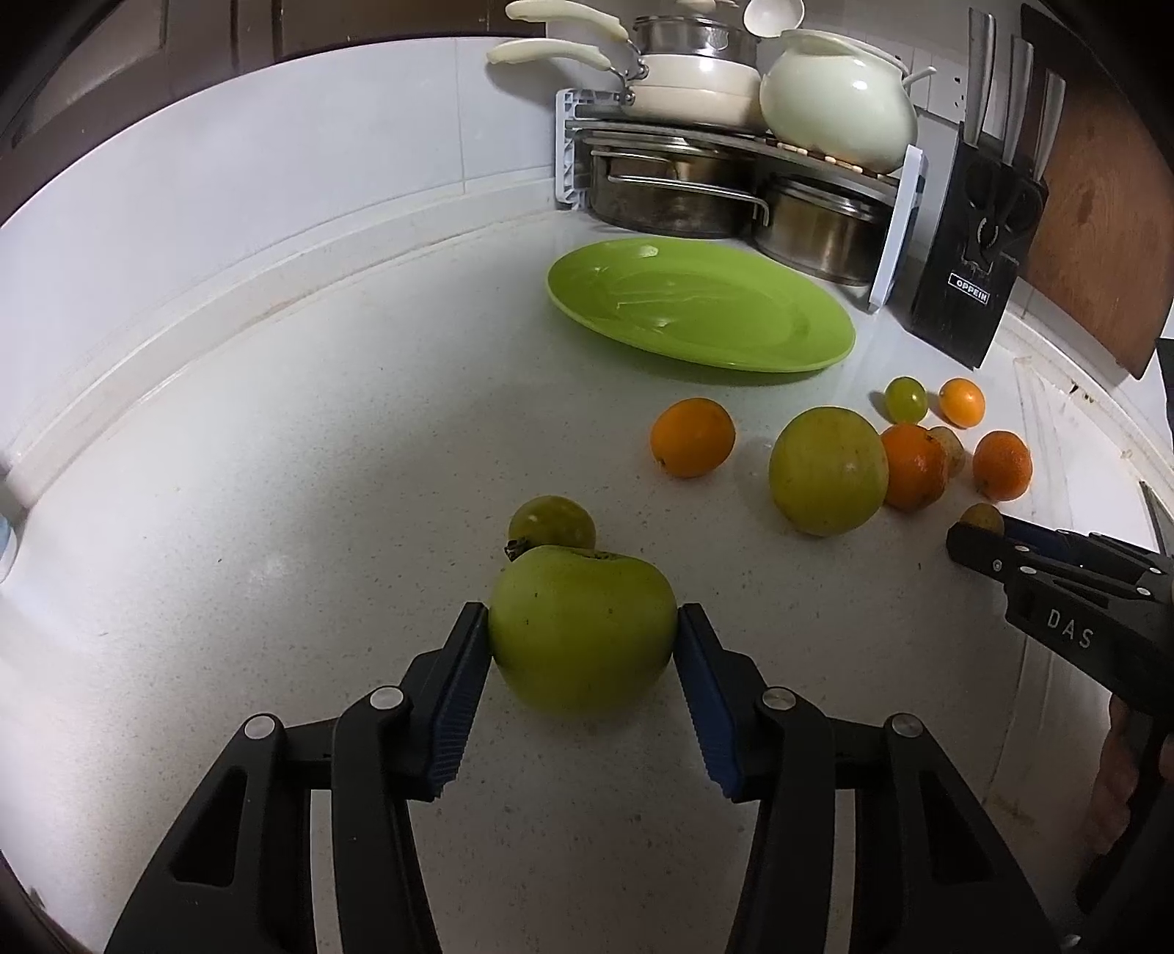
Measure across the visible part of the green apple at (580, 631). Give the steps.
Real size ≈ 4.4 cm
Endpoints: (489, 622), (672, 642)
Size in pixels = sqrt((672 - 489)^2 + (642 - 622)^2) = 184 px
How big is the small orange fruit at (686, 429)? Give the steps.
Real size ≈ 3.0 cm
Endpoints: (669, 407), (715, 467)
Size in pixels = sqrt((715 - 669)^2 + (467 - 407)^2) = 76 px
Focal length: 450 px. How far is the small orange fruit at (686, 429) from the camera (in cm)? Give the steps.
Depth = focal length * real size / size in pixels = 450 * 3.0 / 76 = 17.8 cm
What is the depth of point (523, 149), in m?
0.422
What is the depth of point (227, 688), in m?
0.120
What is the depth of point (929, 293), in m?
0.284
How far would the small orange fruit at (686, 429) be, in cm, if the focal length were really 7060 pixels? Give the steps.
Depth = focal length * real size / size in pixels = 7060 * 3.0 / 76 = 278.7 cm
